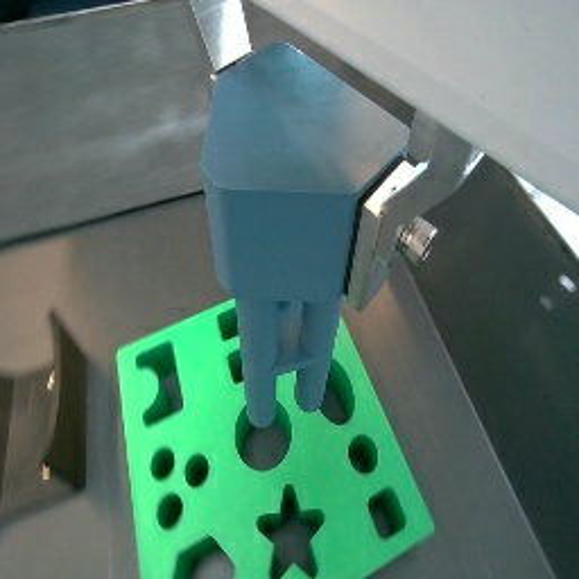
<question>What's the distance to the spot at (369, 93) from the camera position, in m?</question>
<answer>Around 0.523 m</answer>
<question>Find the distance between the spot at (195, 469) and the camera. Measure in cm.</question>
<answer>Around 33.0 cm</answer>
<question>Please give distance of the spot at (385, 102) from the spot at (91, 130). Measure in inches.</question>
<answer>Around 16.4 in</answer>
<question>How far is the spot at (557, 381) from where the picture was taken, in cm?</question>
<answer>Around 30.2 cm</answer>
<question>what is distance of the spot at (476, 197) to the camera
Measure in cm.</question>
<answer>Around 36.6 cm</answer>
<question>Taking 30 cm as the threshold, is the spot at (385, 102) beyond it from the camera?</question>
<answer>Yes</answer>
